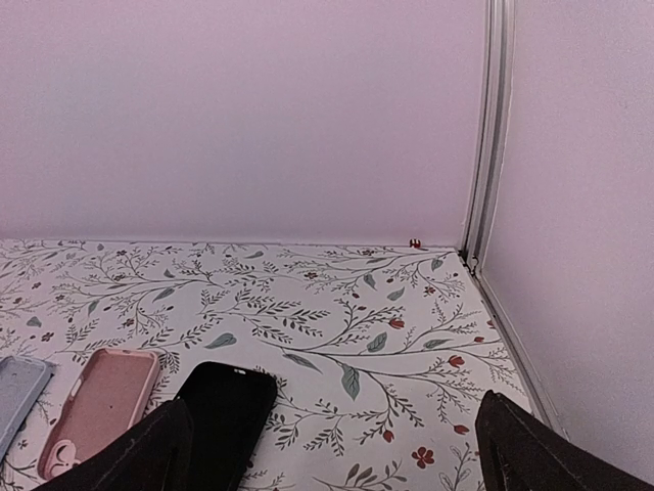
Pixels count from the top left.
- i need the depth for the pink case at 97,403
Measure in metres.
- about 0.229 m
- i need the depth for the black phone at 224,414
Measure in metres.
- about 0.236 m
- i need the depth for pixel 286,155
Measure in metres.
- about 0.465 m
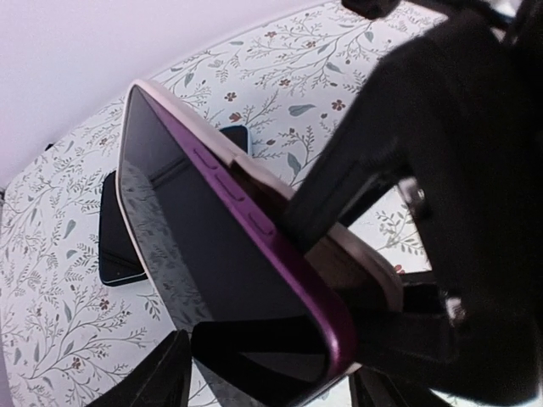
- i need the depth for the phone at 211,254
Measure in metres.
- about 0.074 m
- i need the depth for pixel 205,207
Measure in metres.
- about 0.073 m
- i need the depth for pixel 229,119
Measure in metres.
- about 0.350 m
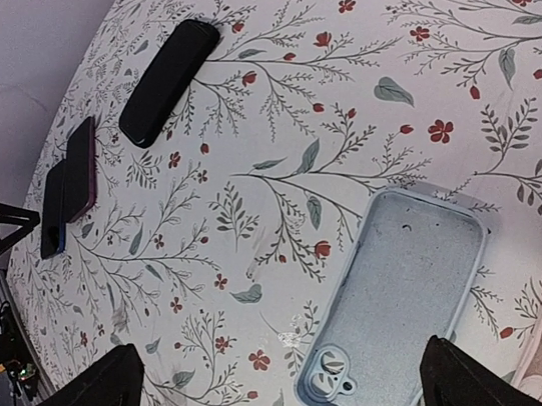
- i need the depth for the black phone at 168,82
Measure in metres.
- about 0.333 m
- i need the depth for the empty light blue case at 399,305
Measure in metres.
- about 0.190 m
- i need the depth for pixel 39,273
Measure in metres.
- about 0.449 m
